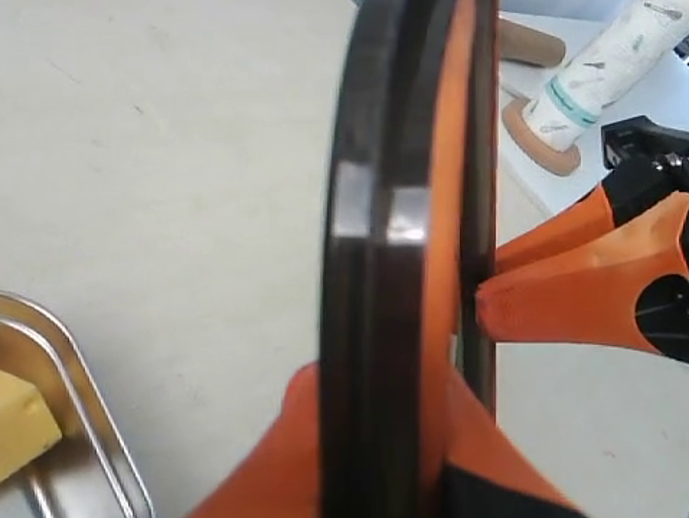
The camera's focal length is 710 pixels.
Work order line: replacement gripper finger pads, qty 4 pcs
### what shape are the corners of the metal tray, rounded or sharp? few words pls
Rounded corners

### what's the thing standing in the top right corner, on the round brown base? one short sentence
It looks like a roll of patterned white paper towels on a holder.

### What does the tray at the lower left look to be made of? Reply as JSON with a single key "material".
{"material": "metal"}

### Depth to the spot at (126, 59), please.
Its depth is about 59.5 cm.

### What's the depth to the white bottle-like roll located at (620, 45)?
I'd estimate 86.1 cm.

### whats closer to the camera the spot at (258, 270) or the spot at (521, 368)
the spot at (258, 270)

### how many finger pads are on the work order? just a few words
4 pcs

